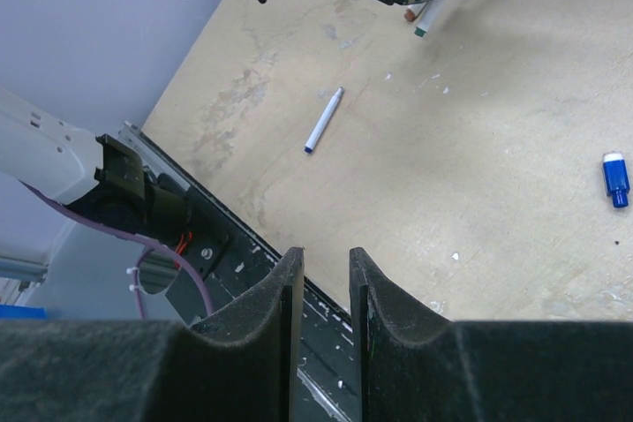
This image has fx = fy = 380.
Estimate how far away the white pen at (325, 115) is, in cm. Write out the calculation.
Real size ≈ 8.5 cm
Edges: (306, 152), (340, 87)
Size in pixels = √((340 - 306)² + (152 - 87)²) = 73 px
Depth = focal length · real size / size in pixels = 380 · 8.5 / 73 = 44.2 cm
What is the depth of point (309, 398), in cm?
34.0
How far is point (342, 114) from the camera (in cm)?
43.1
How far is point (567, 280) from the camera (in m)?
0.272
